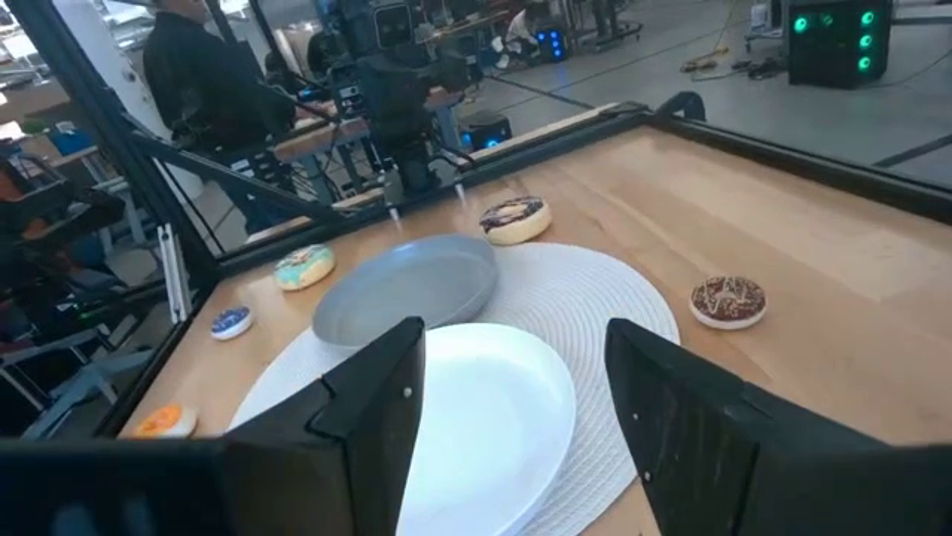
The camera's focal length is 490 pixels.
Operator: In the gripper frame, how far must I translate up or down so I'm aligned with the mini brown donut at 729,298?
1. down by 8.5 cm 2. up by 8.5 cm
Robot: 1
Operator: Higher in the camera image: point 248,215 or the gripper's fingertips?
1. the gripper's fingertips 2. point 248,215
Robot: 2
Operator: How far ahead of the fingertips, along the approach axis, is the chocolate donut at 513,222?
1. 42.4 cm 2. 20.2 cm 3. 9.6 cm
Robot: 1
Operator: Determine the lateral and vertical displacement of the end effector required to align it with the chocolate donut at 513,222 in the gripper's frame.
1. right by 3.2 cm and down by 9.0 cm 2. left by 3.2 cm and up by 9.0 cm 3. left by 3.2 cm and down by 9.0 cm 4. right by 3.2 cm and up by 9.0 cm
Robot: 1
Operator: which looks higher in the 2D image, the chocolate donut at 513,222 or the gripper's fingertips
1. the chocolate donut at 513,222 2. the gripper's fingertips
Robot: 1
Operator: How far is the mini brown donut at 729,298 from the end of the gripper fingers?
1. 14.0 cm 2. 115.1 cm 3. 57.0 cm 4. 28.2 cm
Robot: 4
